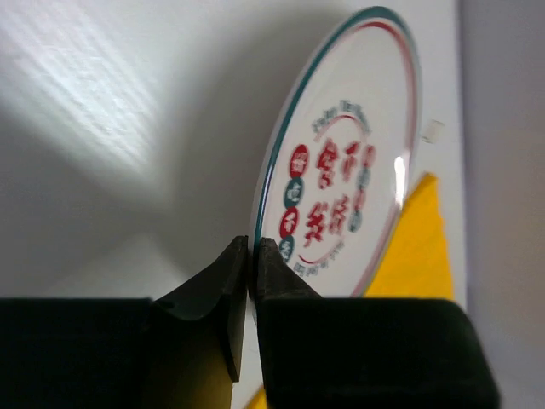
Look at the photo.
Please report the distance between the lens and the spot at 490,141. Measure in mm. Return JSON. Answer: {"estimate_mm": 348}
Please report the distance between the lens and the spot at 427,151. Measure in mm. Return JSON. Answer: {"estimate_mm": 298}
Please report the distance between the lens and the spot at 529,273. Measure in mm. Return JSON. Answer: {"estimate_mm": 473}
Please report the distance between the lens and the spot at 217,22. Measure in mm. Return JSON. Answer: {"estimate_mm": 139}
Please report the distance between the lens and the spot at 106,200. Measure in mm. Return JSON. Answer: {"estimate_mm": 136}
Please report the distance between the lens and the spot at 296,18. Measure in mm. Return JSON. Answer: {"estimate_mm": 161}
